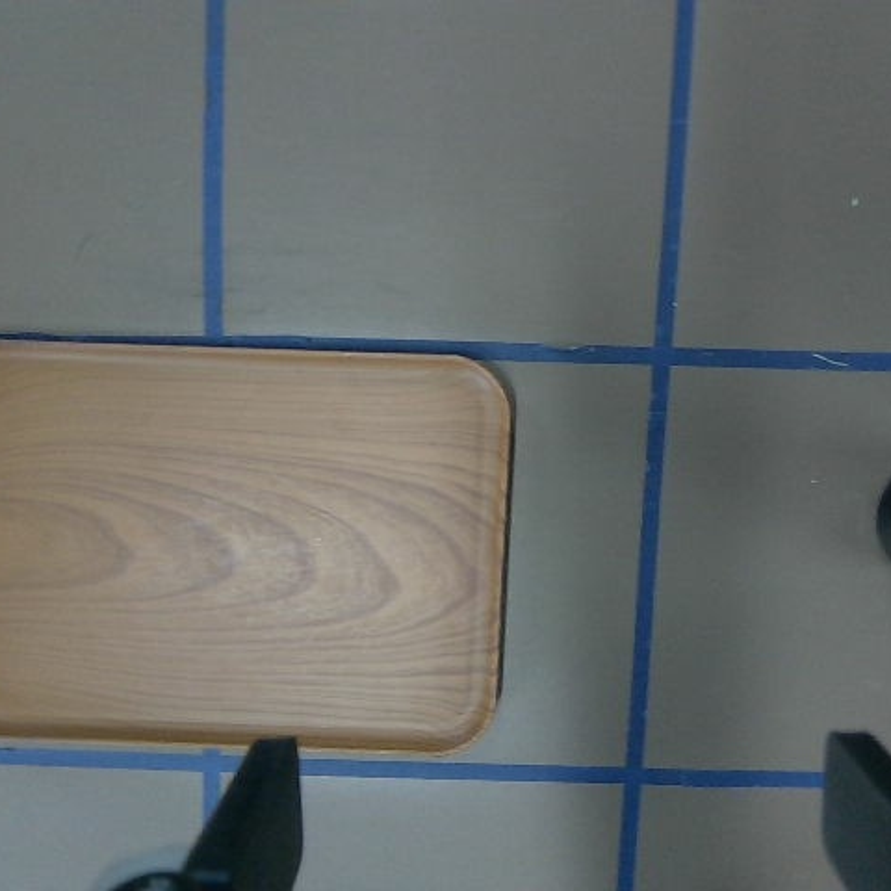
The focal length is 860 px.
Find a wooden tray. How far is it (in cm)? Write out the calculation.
Location: (206, 546)
Opposite edges: (211, 741), (226, 350)
Size in the image = √((226 − 211)² + (741 − 350)²) = 391 px
True size ≈ 22.5 cm
Depth = focal length × true size ÷ size in the image = 860 × 22.5 ÷ 391 = 49.5 cm
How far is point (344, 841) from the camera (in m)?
0.504
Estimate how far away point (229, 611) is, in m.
0.486
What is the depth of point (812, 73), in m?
0.449
